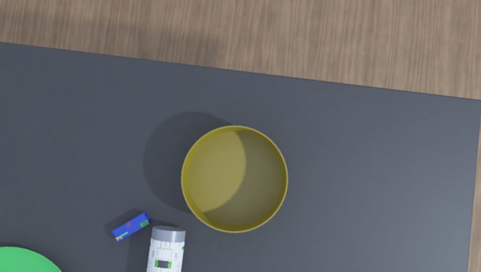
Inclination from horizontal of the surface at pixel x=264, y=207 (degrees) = 0
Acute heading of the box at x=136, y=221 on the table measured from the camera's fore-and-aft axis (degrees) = 62
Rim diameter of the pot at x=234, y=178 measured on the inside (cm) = 14
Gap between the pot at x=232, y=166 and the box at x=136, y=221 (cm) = 7
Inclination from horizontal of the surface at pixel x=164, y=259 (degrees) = 4
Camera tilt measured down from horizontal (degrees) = 86
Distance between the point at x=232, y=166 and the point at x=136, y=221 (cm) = 15
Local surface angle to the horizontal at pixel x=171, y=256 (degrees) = 26
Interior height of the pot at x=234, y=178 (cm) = 6
